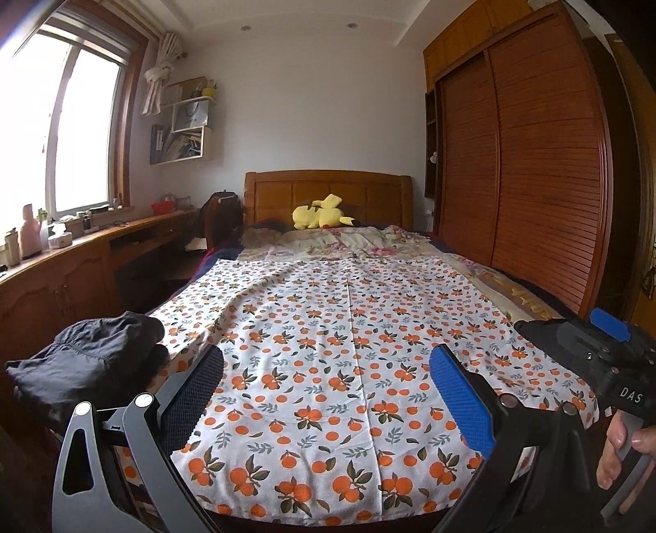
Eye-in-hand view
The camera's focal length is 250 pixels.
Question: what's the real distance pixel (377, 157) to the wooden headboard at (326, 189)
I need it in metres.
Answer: 0.57

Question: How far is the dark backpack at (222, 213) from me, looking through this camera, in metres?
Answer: 1.47

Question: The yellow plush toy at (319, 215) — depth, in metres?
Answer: 1.92

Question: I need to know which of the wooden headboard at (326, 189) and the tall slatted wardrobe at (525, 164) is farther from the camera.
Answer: wooden headboard

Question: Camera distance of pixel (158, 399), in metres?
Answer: 0.07

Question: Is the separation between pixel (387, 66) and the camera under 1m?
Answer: nope

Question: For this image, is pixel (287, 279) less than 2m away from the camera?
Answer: yep

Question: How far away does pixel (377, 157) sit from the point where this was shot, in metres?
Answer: 2.06

